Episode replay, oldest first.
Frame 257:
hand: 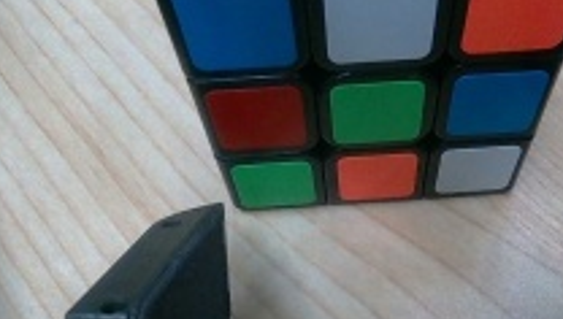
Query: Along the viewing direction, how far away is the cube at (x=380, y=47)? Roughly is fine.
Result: 8 cm.
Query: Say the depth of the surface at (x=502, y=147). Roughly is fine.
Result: 9 cm.
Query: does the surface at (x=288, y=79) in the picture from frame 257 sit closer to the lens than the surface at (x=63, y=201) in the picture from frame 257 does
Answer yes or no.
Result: Yes.
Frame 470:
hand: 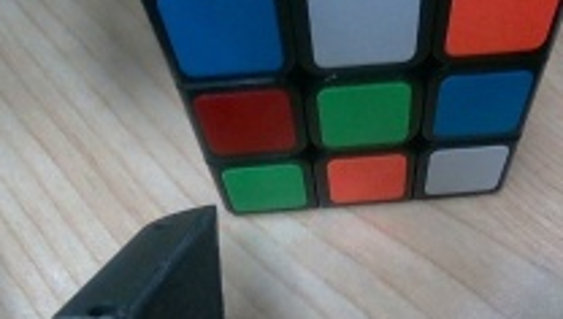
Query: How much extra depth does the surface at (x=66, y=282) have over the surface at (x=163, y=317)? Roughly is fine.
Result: 5 cm.
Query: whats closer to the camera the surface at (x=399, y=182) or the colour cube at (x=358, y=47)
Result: The colour cube at (x=358, y=47).
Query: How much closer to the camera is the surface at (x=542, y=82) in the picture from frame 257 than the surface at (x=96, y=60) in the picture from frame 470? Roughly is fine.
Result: 7 cm.
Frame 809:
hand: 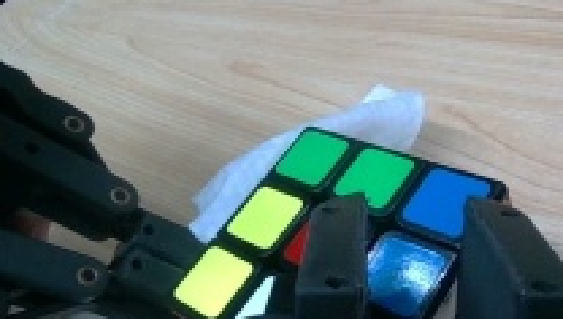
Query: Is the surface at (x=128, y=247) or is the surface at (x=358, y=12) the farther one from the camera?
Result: The surface at (x=358, y=12).
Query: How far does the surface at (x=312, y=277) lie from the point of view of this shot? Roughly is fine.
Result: 7 cm.
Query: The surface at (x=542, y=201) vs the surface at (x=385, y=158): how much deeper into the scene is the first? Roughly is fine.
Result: 5 cm.
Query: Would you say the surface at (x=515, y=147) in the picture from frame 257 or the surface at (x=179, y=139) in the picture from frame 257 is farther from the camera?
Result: The surface at (x=179, y=139) in the picture from frame 257.
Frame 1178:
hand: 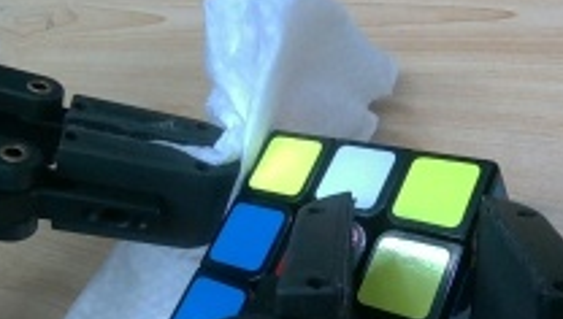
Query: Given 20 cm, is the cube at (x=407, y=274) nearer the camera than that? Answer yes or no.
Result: Yes.
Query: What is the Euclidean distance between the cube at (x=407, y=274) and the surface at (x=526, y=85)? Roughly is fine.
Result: 12 cm.
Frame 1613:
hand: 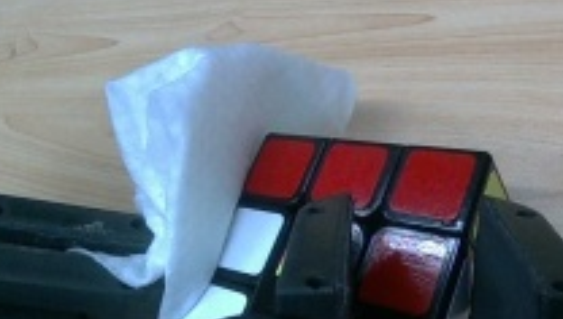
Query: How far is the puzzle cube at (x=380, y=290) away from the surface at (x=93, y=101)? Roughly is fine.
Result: 25 cm.
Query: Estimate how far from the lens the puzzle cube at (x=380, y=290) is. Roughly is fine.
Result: 9 cm.
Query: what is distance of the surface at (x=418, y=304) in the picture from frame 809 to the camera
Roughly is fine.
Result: 9 cm.
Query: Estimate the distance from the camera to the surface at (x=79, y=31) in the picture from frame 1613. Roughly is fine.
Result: 35 cm.
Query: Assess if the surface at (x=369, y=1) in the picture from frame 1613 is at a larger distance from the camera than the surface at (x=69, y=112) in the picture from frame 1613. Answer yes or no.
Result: No.
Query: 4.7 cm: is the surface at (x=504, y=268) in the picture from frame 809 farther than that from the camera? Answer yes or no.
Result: Yes.
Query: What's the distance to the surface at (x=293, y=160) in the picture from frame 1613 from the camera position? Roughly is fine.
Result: 12 cm.
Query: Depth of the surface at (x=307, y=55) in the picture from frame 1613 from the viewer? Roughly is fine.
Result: 24 cm.
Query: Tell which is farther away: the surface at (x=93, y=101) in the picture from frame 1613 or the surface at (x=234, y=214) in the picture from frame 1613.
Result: The surface at (x=93, y=101) in the picture from frame 1613.
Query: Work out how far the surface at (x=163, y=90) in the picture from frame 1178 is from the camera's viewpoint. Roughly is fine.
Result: 28 cm.
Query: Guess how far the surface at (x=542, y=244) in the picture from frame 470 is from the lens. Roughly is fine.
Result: 11 cm.
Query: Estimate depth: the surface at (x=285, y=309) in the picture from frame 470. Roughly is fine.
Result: 11 cm.
